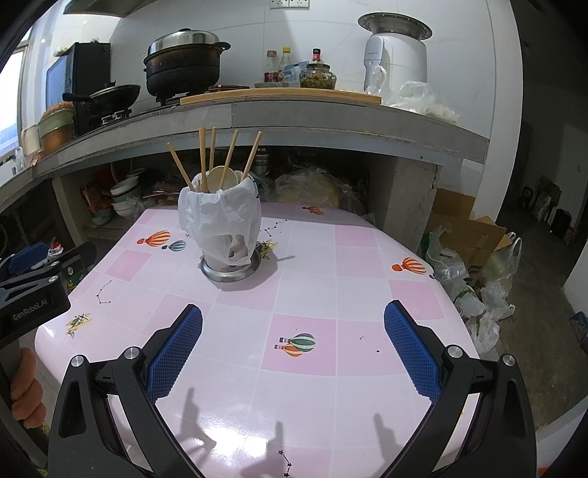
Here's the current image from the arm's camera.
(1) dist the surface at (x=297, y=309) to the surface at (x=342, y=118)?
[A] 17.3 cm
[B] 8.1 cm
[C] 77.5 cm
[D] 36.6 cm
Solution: D
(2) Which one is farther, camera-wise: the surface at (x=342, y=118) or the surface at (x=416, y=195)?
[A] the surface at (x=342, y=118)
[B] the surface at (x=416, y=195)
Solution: B
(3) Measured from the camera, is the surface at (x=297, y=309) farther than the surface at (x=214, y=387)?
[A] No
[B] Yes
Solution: B
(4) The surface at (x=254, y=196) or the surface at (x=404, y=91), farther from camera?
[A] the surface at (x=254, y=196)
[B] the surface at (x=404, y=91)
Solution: B
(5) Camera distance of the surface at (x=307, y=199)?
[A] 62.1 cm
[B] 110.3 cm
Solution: A
